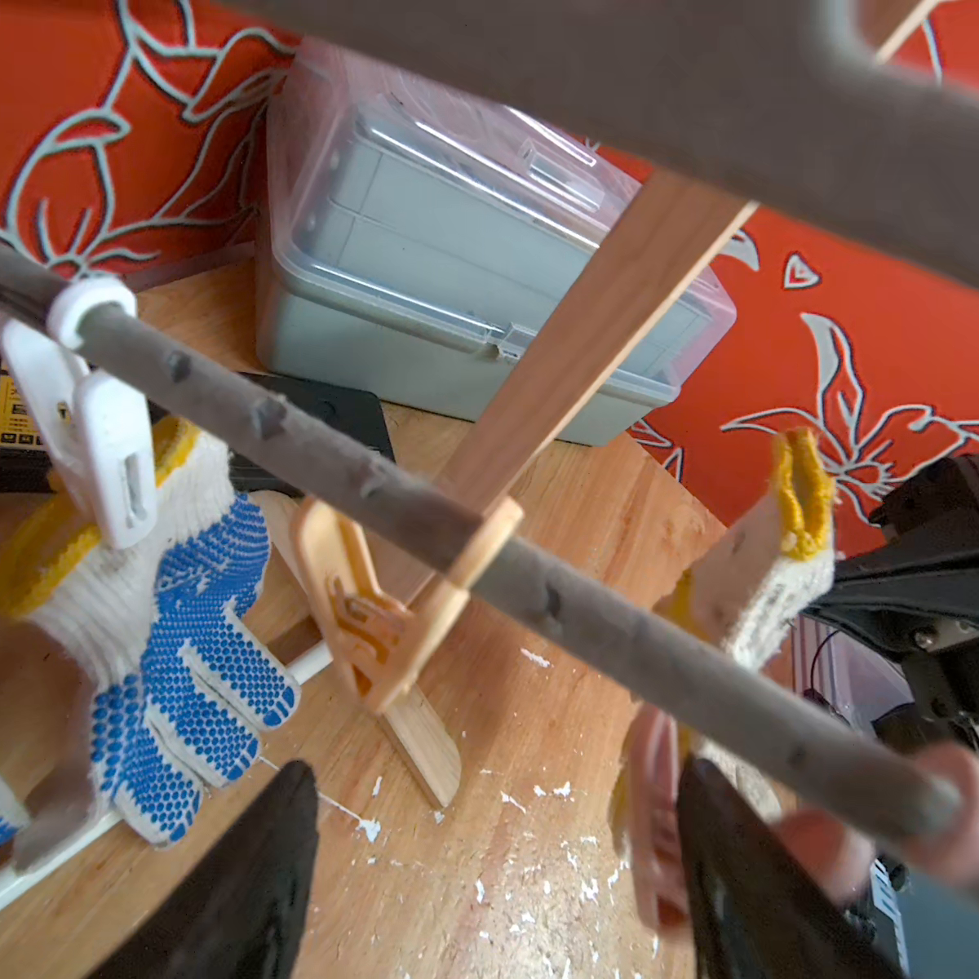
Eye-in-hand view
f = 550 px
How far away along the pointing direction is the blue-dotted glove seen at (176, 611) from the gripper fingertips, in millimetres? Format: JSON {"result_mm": 107}
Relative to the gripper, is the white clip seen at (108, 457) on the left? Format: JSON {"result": true}
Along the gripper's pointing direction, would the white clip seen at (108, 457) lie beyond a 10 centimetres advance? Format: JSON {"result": false}
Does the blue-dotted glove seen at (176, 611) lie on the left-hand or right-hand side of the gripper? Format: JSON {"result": "left"}
